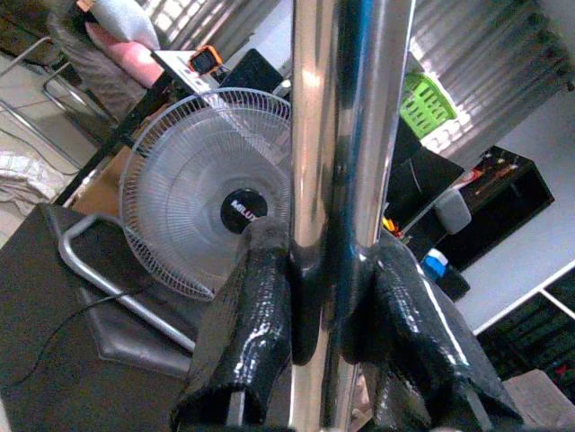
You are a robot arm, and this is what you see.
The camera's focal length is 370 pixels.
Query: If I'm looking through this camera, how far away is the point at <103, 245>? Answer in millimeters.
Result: 823
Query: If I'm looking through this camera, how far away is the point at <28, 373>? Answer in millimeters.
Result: 744
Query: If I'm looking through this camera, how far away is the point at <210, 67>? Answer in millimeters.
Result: 1075
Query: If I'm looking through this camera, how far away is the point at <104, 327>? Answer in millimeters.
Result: 704
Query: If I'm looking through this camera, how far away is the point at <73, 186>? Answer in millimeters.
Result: 983
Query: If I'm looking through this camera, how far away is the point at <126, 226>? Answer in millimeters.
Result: 733
